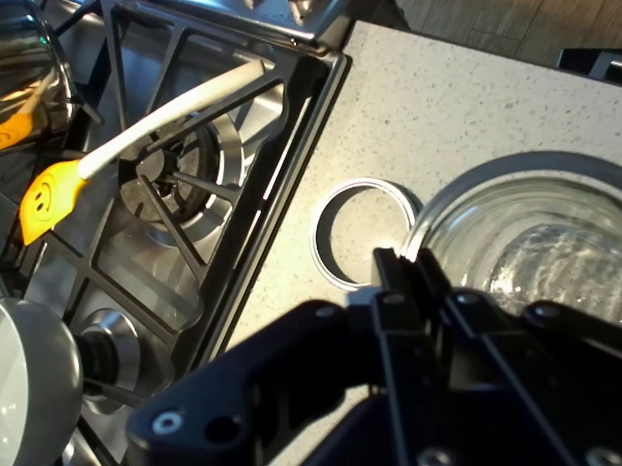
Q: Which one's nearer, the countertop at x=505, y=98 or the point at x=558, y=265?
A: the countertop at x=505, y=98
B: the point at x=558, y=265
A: B: the point at x=558, y=265
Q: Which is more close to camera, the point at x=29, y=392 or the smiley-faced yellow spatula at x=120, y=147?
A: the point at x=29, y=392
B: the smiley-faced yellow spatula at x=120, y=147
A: A: the point at x=29, y=392
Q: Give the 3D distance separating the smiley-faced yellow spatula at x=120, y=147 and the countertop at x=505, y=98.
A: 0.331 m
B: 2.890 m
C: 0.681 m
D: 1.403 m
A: A: 0.331 m
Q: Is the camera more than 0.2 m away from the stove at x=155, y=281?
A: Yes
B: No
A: A: Yes
